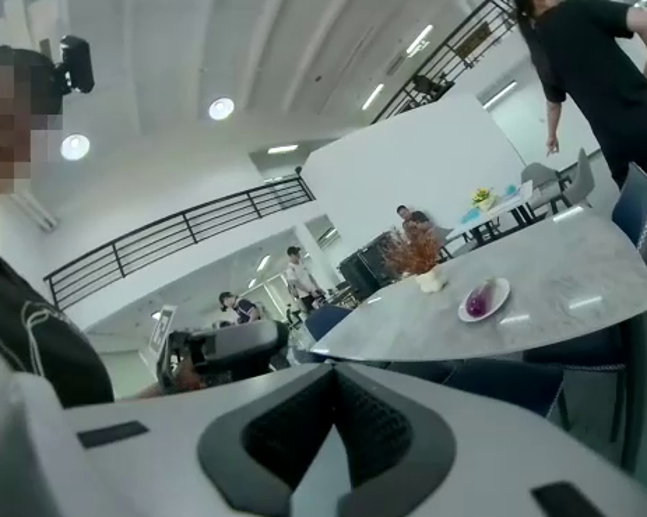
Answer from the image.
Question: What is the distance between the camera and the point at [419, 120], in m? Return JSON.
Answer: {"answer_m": 2.90}

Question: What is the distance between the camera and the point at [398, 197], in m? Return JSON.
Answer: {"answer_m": 3.70}

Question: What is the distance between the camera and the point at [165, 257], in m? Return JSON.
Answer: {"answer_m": 3.77}

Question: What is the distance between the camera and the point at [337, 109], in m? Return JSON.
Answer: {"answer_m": 6.41}

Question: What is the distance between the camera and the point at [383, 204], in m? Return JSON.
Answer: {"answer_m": 3.99}

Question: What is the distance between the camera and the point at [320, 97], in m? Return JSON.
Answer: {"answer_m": 5.96}

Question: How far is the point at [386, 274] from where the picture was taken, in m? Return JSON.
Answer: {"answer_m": 3.79}

